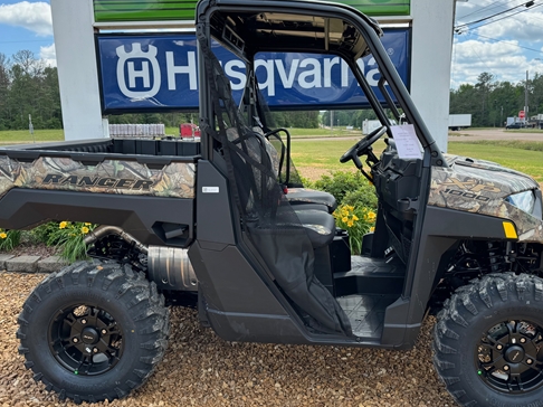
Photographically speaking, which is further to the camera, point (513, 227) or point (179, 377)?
point (179, 377)

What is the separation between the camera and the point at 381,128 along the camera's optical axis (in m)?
3.38

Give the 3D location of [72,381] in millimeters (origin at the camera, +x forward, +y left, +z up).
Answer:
(2608, 1075, -963)

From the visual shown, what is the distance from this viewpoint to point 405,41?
5650 millimetres

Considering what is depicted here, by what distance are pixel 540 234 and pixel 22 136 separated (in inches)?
1267

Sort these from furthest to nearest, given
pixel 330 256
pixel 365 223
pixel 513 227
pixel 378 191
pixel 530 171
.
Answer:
1. pixel 530 171
2. pixel 365 223
3. pixel 378 191
4. pixel 330 256
5. pixel 513 227

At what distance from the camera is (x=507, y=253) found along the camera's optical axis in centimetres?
261

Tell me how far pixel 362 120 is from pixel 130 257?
94.8 inches

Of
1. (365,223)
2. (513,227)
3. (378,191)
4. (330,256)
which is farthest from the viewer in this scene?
(365,223)

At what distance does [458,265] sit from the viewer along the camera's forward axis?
9.16 ft

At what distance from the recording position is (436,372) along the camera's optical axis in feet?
8.78

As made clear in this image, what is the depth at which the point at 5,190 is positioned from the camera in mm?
2545

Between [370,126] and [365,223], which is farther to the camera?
[365,223]

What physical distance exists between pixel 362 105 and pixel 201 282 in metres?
3.95

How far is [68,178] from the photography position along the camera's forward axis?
2.51 meters

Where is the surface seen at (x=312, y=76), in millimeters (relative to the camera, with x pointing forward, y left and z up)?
(5897, -507, 1565)

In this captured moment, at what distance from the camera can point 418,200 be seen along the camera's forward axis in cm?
238

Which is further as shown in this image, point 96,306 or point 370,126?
point 370,126

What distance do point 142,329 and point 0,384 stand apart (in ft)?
3.31

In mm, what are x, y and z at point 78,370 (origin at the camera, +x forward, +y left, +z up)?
(2649, 1055, -917)

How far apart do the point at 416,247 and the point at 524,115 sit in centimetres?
7532

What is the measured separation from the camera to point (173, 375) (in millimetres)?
2866

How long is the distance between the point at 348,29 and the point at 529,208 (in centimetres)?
143
